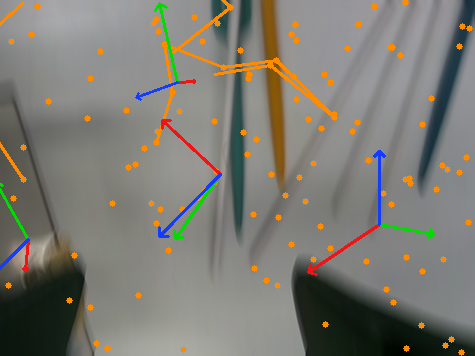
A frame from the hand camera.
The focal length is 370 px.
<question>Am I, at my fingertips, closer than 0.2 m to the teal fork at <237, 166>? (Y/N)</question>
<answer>Y</answer>
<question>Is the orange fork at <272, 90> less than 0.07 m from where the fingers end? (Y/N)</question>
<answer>N</answer>
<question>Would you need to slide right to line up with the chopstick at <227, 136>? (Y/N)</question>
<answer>Y</answer>
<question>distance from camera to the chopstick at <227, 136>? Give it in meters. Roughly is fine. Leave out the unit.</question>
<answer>0.24</answer>
